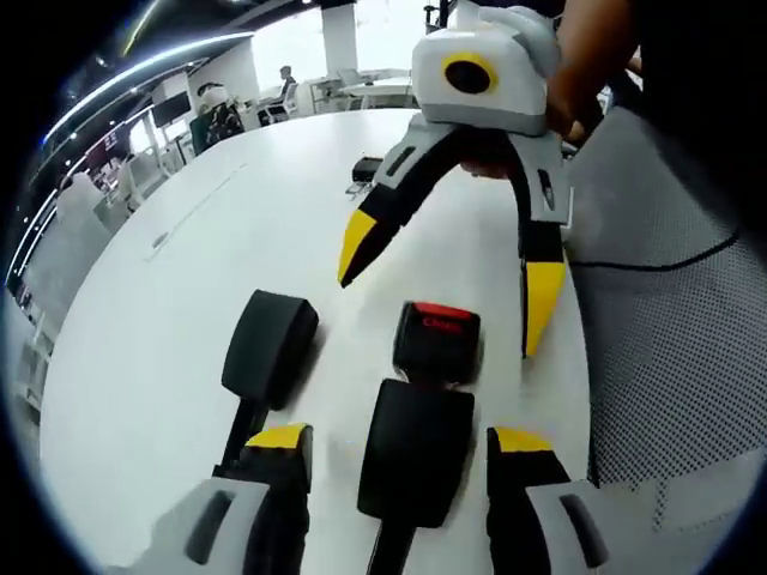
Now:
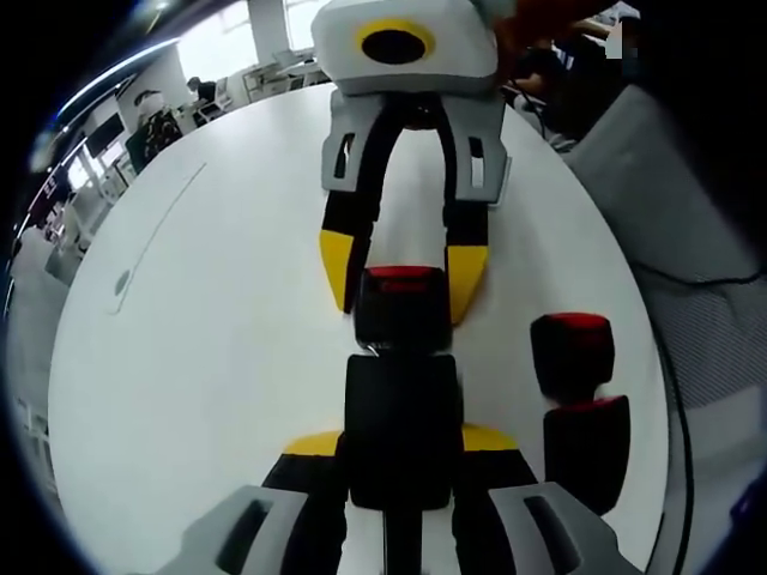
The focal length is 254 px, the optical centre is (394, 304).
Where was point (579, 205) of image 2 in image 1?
hidden
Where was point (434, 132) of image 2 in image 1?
hidden
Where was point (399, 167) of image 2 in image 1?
hidden
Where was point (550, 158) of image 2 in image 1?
hidden
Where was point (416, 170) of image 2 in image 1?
hidden
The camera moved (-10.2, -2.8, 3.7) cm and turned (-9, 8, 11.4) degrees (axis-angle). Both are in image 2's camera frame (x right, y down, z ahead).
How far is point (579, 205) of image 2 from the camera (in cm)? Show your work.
Same point in image 1: hidden, so can't triangulate
Estimated depth ~ 20.7 cm
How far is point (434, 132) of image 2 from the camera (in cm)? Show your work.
Same point in image 1: hidden, so can't triangulate
Estimated depth ~ 26.8 cm
